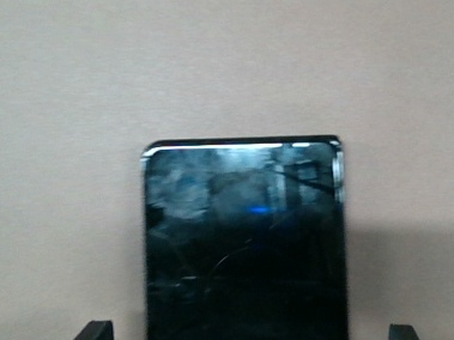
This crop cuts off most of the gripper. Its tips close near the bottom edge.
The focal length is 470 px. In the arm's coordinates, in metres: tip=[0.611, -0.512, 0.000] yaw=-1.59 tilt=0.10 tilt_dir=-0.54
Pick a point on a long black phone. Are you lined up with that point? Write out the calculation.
Long black phone: pixel (246, 261)
Spot straight below the gripper: (252, 333)
Offset right in the picture ~ -0.002 m
Offset up in the picture ~ 0.028 m
Picture right, in the arm's axes = (cos(yaw), sin(yaw)) = (cos(-1.59), sin(-1.59)) = (-0.019, -1.000)
Picture up, in the arm's axes = (-sin(yaw), cos(yaw)) = (1.000, -0.019)
Move = offset right * picture right + offset up * picture up = -0.002 * (-0.019, -1.000) + 0.028 * (1.000, -0.019) = (0.028, 0.001) m
Target = tip + move = (0.611, -0.512) + (0.028, 0.001) = (0.639, -0.511) m
Distance to move = sqrt(0.028**2 + 0.001**2) = 0.028 m
Lined up (within 0.02 m)? 0.028 >= 0.02, so no
